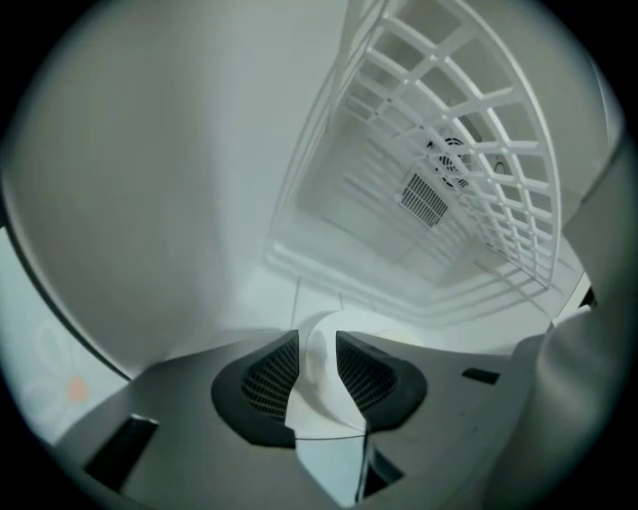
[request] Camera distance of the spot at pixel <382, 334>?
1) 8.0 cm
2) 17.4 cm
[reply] 2)
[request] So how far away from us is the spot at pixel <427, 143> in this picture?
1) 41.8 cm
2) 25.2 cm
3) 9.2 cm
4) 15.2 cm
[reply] 4)
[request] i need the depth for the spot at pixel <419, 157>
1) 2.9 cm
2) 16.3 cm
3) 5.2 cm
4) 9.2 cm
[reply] 2)
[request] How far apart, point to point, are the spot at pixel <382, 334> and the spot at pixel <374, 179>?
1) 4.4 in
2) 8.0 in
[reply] 2)
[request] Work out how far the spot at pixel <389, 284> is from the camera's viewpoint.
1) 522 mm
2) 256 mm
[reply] 2)
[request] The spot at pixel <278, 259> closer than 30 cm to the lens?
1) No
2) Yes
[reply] 2)
